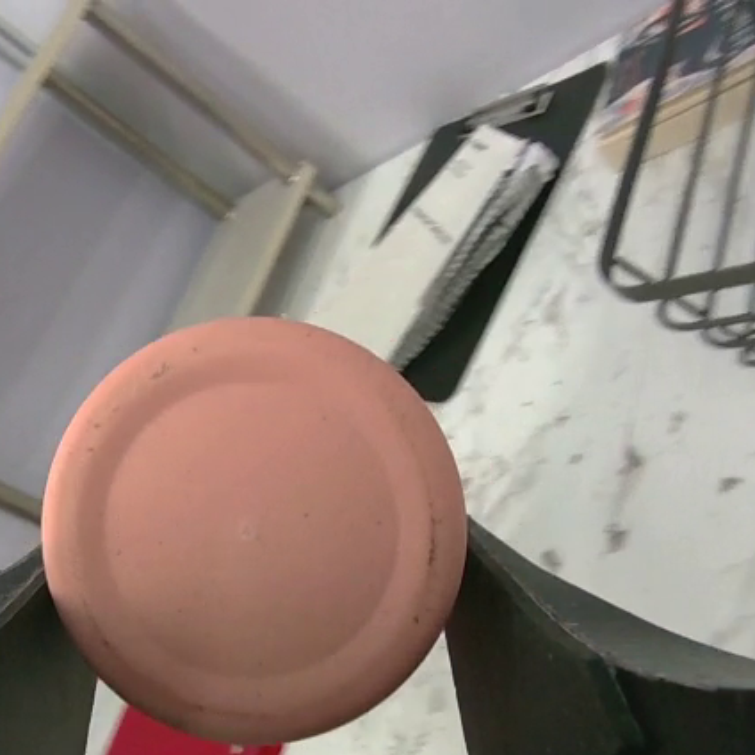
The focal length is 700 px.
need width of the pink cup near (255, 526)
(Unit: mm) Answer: 59
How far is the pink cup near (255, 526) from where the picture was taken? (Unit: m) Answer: 0.096
